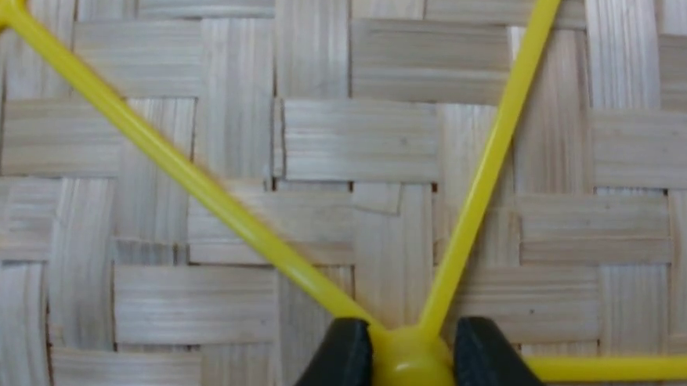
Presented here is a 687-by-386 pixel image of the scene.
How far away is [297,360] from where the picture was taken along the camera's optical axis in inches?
4.60

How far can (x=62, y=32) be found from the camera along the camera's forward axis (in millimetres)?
122

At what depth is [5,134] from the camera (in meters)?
0.122

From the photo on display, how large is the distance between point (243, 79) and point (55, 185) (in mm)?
35

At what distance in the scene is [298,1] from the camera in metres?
0.119

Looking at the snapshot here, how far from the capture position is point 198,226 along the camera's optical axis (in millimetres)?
118

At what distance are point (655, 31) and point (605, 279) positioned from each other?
45 mm

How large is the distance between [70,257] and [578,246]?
0.084 metres

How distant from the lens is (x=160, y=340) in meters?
0.118

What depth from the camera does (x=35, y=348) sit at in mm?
118

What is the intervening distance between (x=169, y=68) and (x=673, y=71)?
0.284 ft

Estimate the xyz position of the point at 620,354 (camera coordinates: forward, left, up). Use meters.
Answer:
(0.119, -0.047, -0.028)

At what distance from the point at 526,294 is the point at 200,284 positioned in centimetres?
5.4

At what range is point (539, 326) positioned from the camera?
0.120 m

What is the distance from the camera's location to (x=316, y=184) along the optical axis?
0.118 metres

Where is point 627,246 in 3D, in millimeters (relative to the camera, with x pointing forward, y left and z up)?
(120, -49, -9)

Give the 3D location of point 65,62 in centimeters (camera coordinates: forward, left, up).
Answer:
(11.9, 4.5, 2.1)

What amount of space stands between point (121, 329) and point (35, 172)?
30 millimetres
